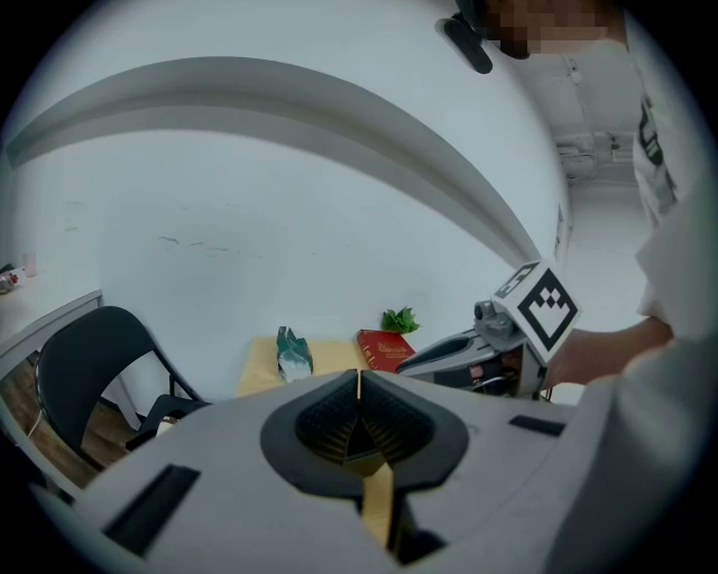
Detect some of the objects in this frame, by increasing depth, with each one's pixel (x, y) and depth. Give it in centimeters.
teal plastic bag: [295, 360]; 35.7 cm
red book: [384, 351]; 53.6 cm
green plant: [403, 322]; 68.9 cm

